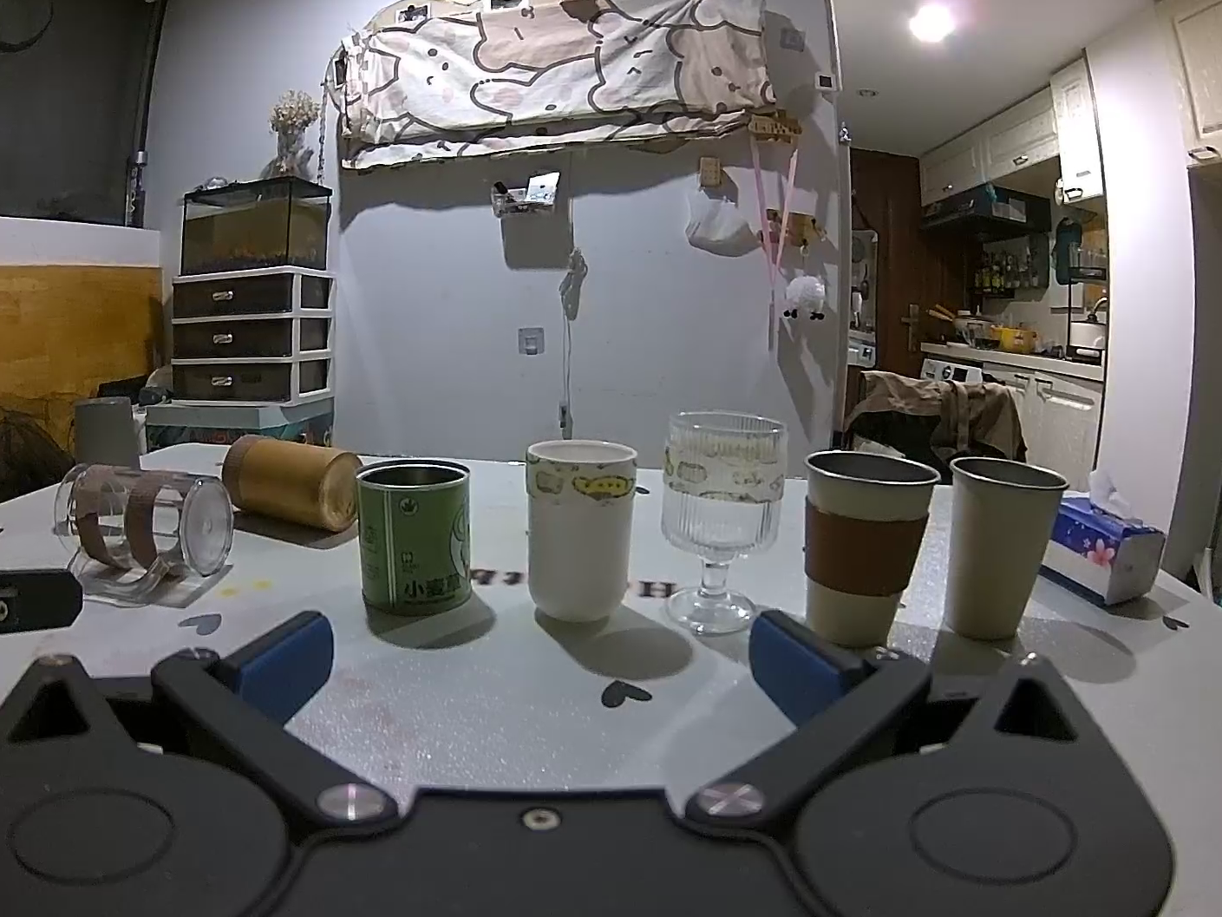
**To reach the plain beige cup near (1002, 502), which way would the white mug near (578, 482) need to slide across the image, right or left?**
right

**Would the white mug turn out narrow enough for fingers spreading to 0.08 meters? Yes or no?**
yes

